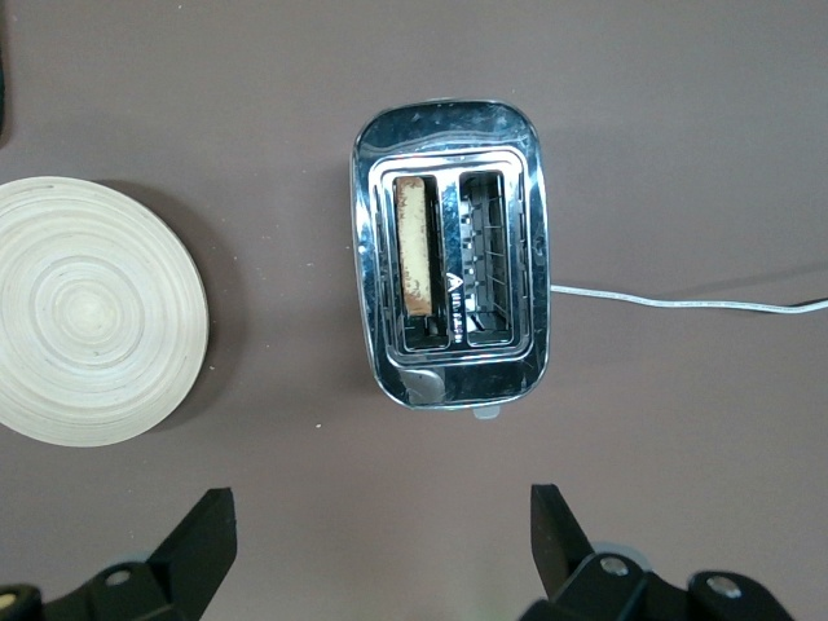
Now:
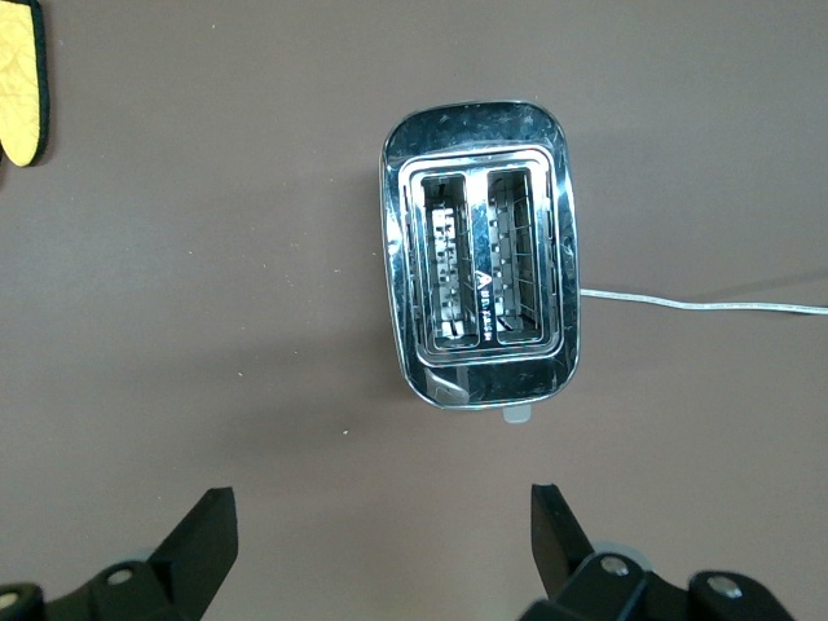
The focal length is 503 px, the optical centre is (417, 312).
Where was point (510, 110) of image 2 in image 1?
[483, 110]
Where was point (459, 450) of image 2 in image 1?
[432, 444]
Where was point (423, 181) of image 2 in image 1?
[395, 181]
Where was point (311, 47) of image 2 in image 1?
[283, 33]
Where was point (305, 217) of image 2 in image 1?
[277, 210]
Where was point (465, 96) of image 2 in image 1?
[441, 88]
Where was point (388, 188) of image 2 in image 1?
[359, 187]
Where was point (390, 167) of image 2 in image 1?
[361, 165]
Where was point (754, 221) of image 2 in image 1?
[725, 221]
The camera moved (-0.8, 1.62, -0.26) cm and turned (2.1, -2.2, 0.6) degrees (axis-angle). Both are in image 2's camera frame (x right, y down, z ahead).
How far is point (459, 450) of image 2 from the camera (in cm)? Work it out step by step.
Same point in image 1: (432, 444)
Lens distortion: small
Without the rotation = (432, 444) rotated by (-2.1, 2.2, -0.6) degrees = (453, 464)
Shift in y = 464 - 450 = 14 px
Pixels from centre = 464 - 312 = 152 px
Depth = (focal length * move down - pixels from centre * move ahead) / shift = (503 * 1.62 - 152 * (-0.26)) / 14 = (814.86 - (-39.52)) / 14 = 854.38 / 14 = 61.0 cm
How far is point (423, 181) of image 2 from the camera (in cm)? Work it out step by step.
Same point in image 1: (395, 181)
Lens distortion: small
Without the rotation = (395, 181) rotated by (-2.1, 2.2, -0.6) degrees = (413, 201)
Shift in y = 201 - 181 = 20 px
Pixels from centre = 201 - 312 = -111 px
Depth = (focal length * move down - pixels from centre * move ahead) / shift = (503 * 1.62 - (-111) * (-0.26)) / 20 = (814.86 - 28.86) / 20 = 786 / 20 = 39.3 cm
